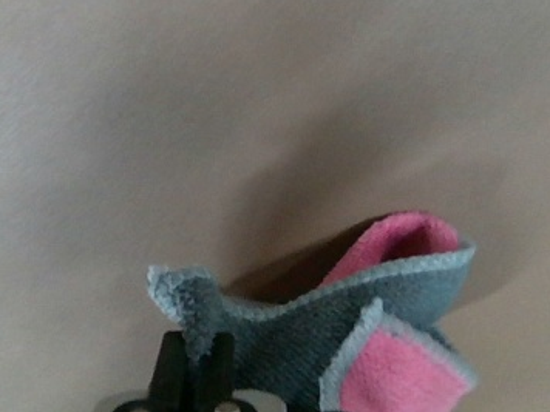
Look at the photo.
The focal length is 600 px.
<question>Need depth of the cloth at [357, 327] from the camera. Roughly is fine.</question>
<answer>approximately 18 centimetres</answer>
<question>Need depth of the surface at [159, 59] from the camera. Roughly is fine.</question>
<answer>approximately 19 centimetres</answer>
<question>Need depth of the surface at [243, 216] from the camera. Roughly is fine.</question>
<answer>approximately 22 centimetres</answer>
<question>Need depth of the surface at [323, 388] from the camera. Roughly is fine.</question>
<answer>approximately 17 centimetres</answer>
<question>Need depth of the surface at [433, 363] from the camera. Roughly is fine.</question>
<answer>approximately 19 centimetres</answer>
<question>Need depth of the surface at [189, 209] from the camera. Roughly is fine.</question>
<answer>approximately 21 centimetres</answer>
